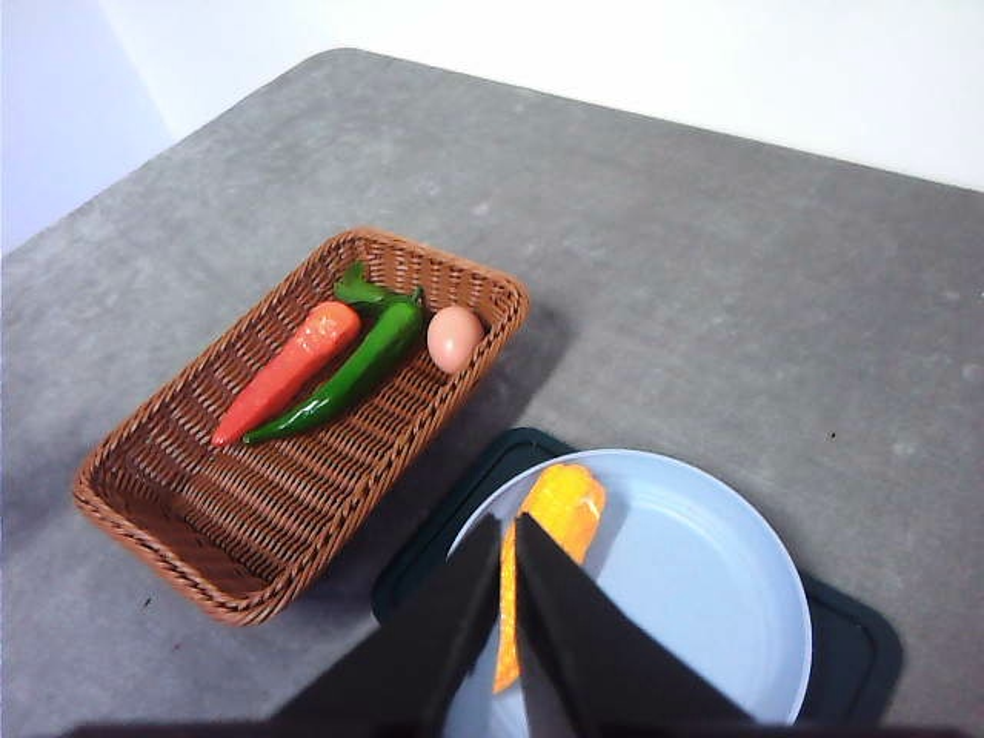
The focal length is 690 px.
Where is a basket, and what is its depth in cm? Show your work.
Location: (237, 523)
Edges: (157, 571), (428, 246)
Apparent size = sqrt((428 - 157)^2 + (571 - 246)^2) = 423 px
True size ≈ 29.6 cm
Distance = focal length * true size / apparent size = 690 * 29.6 / 423 = 48.3 cm
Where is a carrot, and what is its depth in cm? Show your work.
Location: (332, 323)
Edges: (213, 444), (349, 308)
Apparent size = sqrt((349 - 213)^2 + (444 - 308)^2) = 192 px
True size ≈ 13.9 cm
Distance = focal length * true size / apparent size = 690 * 13.9 / 192 = 50.0 cm
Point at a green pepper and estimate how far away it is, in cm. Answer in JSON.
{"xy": [397, 329], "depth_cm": 52.5}
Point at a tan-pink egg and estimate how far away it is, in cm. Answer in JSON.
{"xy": [455, 331], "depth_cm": 50.1}
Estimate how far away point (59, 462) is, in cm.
54.6
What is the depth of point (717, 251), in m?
0.590
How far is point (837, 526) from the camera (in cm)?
41.8
